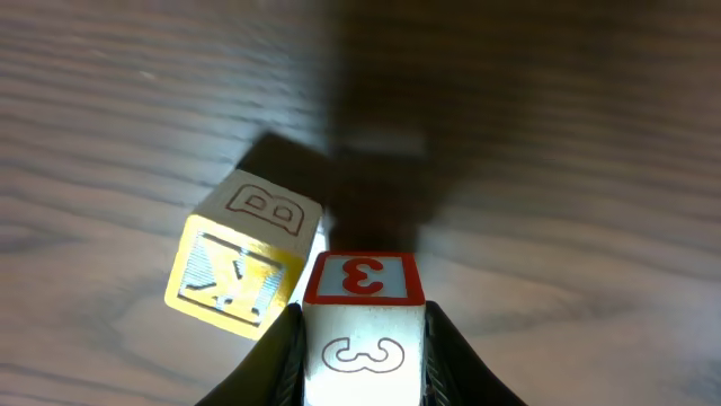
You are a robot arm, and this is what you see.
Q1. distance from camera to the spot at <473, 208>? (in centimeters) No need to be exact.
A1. roughly 11 centimeters

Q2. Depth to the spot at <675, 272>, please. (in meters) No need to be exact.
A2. roughly 0.12 meters

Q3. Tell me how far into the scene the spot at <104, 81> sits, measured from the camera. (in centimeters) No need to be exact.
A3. roughly 10 centimeters

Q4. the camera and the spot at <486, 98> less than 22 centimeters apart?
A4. yes

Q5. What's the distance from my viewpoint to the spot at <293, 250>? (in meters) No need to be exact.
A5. roughly 0.09 meters

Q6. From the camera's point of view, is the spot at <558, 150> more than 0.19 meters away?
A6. no

